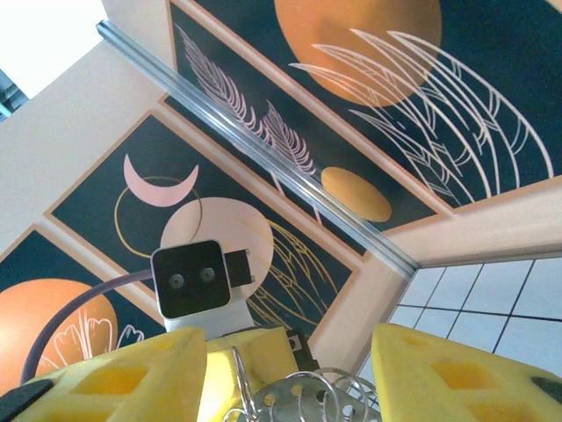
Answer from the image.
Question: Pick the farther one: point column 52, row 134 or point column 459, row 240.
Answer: point column 52, row 134

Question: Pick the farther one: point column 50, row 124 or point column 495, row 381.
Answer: point column 50, row 124

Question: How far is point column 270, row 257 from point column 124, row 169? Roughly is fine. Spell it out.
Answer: thirty-nine centimetres

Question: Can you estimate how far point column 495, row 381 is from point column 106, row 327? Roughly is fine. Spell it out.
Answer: seventy-eight centimetres

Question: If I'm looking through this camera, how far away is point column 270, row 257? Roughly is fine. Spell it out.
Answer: eighty-one centimetres

